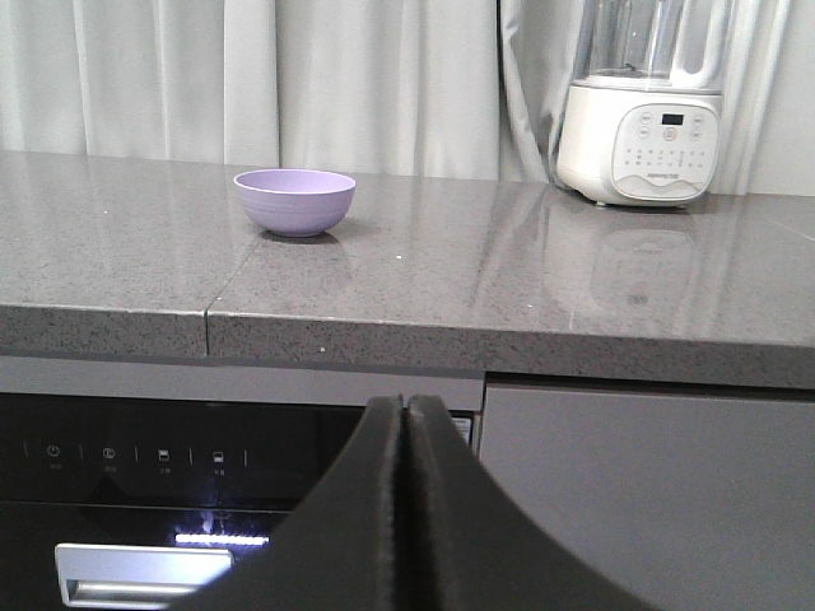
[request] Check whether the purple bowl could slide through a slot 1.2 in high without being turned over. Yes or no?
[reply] no
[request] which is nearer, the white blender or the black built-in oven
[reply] black built-in oven
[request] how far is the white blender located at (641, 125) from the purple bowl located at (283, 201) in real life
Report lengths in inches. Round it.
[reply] 20
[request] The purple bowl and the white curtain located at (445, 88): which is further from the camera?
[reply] white curtain
